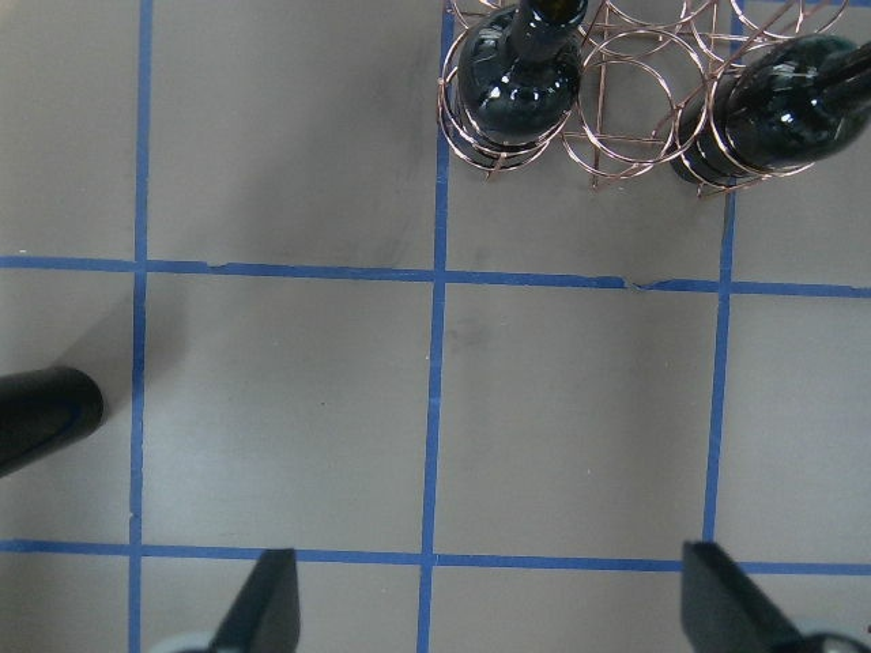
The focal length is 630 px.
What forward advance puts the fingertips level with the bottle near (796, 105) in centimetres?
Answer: 19.6 centimeters in the pointing direction.
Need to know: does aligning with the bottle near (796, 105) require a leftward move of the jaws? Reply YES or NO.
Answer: NO
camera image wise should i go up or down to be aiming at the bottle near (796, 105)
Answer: Shift up, then it points at the bottle near (796, 105).
